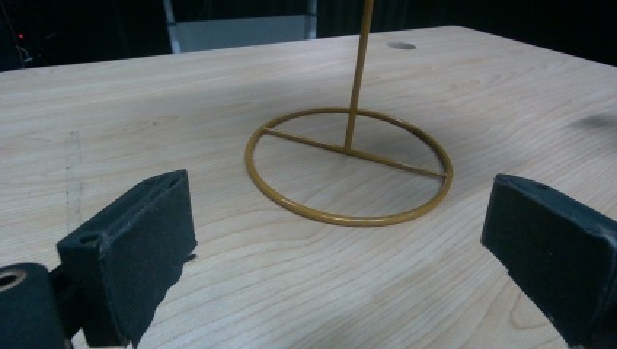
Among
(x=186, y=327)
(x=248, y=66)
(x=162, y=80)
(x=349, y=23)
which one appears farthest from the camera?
(x=349, y=23)

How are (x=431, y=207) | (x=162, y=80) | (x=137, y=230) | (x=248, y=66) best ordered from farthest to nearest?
(x=248, y=66)
(x=162, y=80)
(x=431, y=207)
(x=137, y=230)

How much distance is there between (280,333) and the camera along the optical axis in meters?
0.136

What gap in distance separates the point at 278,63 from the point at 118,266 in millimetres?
402

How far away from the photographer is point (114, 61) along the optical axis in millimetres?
405

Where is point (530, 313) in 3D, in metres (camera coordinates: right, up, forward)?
(0.106, -0.066, 0.148)

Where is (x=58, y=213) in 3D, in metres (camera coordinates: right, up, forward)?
(-0.149, -0.023, 0.187)

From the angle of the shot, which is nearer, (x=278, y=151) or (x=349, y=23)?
(x=278, y=151)

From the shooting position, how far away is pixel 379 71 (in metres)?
0.419

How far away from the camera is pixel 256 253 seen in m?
0.170

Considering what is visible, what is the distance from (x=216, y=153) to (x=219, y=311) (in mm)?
134

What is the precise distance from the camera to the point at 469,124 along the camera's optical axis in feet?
1.009

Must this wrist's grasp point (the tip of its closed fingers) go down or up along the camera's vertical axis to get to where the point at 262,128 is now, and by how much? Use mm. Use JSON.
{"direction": "up", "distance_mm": 46}

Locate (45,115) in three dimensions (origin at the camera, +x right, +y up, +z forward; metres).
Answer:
(-0.237, 0.053, 0.283)

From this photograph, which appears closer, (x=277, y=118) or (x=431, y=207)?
(x=431, y=207)

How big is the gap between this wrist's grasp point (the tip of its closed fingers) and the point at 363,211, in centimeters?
9.2

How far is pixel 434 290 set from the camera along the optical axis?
0.156 metres

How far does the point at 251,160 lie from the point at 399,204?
4.31 inches

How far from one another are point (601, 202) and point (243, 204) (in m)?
0.245

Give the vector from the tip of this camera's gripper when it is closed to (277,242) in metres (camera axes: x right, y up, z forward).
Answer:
(-0.027, -0.031, 0.064)

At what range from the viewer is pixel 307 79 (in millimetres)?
385

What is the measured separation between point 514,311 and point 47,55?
1975mm

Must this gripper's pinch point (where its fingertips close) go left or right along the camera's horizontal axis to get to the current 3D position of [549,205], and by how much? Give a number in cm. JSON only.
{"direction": "right", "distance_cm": 4.4}

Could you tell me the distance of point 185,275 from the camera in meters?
0.157

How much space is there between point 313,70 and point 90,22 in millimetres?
1422

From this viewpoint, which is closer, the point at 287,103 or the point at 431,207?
the point at 431,207

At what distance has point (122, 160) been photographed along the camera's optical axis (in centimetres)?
23.3
